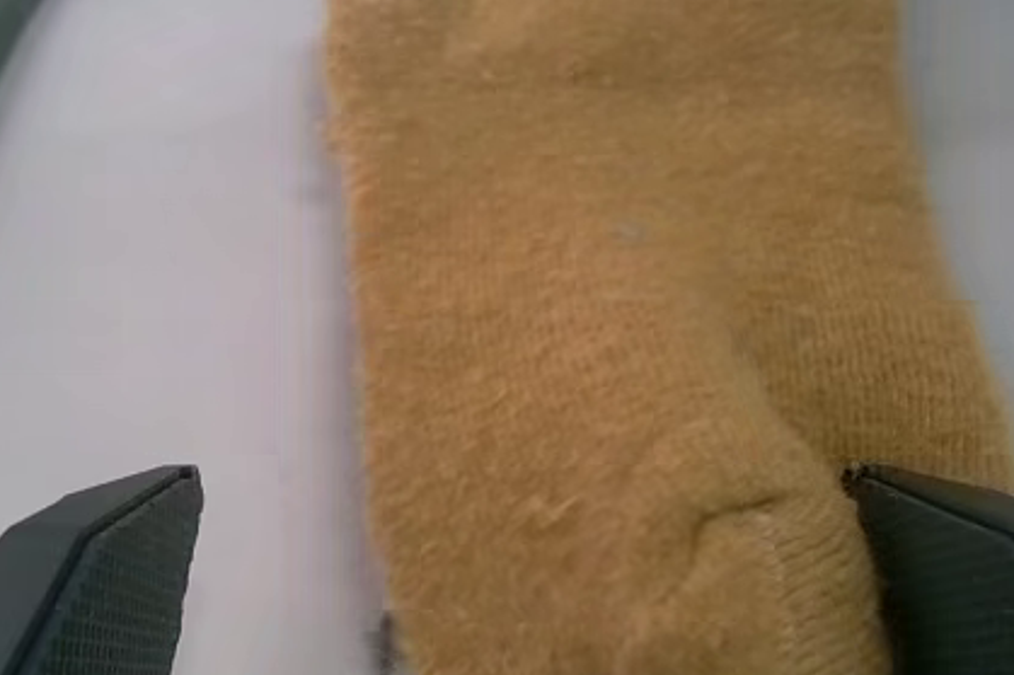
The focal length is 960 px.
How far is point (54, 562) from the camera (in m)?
0.072
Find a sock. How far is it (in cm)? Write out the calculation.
Position in the image: (676, 322)
Edges: (366, 470), (975, 336)
Size in pixels = √((975 − 366)² + (470 − 336)²) = 624 px
Real size ≈ 7.2 cm
Distance from the camera = focal length × real size ÷ size in pixels = 960 × 7.2 ÷ 624 = 11.1 cm
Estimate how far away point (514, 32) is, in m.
0.144
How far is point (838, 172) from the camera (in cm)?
12.6
